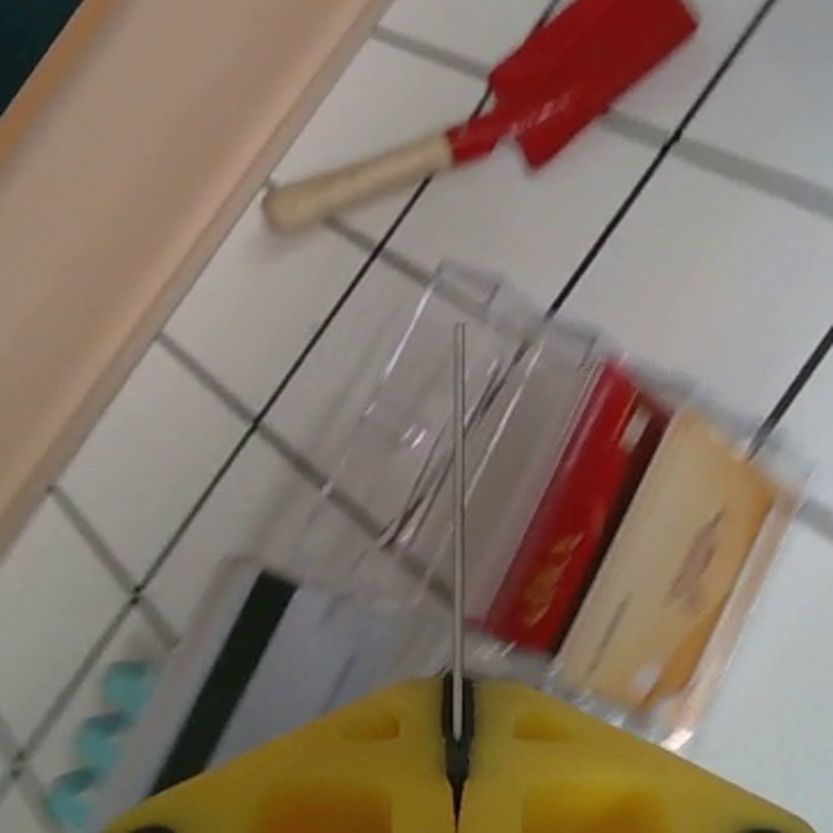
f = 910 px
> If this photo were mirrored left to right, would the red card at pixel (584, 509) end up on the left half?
Yes.
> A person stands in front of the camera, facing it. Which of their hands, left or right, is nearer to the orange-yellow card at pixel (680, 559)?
Left.
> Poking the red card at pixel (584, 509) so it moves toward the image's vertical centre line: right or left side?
Right.
